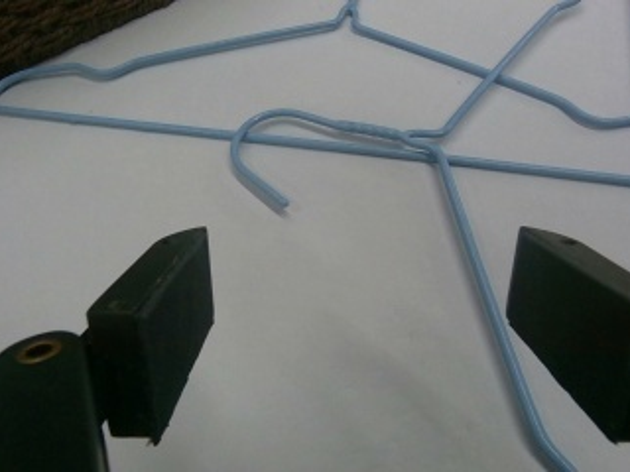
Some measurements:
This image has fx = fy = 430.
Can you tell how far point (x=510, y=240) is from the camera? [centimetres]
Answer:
18.0 centimetres
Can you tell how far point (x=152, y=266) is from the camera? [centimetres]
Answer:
8.0 centimetres
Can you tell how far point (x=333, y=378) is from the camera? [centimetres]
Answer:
15.6 centimetres
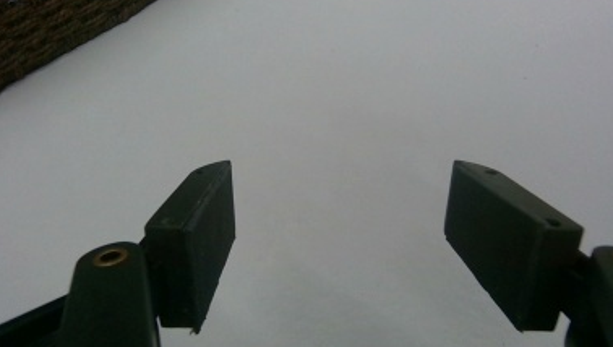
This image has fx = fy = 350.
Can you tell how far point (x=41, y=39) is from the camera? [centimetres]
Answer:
28.5 centimetres
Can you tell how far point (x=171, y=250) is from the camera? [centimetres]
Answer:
6.8 centimetres
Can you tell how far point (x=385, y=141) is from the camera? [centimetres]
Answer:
22.0 centimetres
